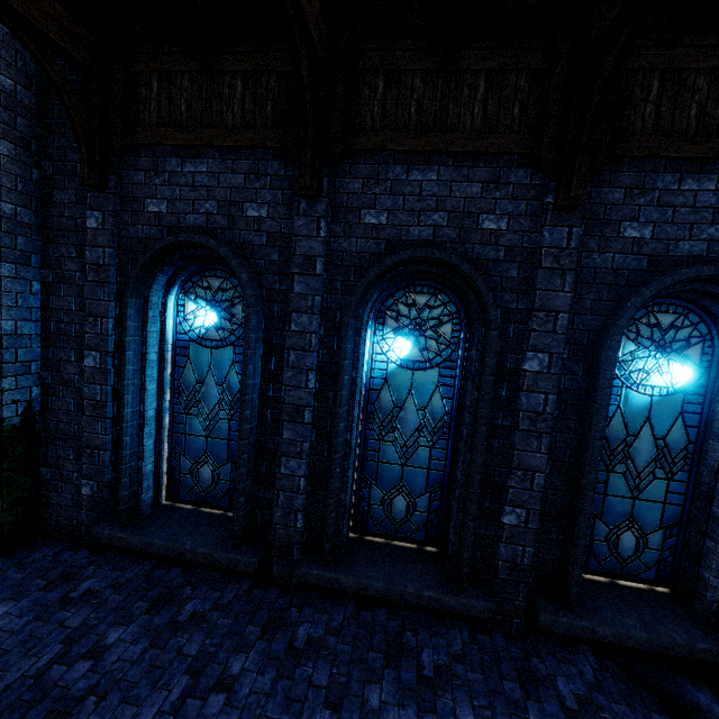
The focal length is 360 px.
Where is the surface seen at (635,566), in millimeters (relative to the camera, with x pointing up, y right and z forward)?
(-2745, 3653, 4762)

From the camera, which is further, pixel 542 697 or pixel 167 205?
pixel 167 205

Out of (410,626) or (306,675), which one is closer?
(306,675)

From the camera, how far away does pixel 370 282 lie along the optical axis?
14.2 feet

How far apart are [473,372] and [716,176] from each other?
333 cm

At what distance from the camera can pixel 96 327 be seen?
16.8 ft

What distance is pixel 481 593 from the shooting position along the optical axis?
14.6 feet

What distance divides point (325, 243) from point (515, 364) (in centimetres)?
281

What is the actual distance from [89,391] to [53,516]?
217 cm

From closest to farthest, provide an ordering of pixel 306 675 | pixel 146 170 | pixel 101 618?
pixel 306 675, pixel 101 618, pixel 146 170

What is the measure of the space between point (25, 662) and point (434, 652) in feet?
14.4

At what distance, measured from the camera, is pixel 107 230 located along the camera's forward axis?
496 centimetres

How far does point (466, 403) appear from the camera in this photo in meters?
4.52

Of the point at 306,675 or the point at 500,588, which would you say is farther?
the point at 500,588

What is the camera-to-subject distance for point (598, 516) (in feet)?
15.7

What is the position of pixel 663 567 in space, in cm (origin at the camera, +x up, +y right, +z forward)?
(-273, 398, 471)

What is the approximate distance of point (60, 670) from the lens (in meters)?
3.68

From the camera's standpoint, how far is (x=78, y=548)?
5.48 m

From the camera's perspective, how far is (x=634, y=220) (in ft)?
13.4

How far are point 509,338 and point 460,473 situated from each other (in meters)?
1.79

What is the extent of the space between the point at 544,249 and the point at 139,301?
523 centimetres

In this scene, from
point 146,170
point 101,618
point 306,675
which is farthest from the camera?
point 146,170

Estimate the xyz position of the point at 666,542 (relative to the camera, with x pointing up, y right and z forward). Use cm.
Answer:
(-238, 400, 468)
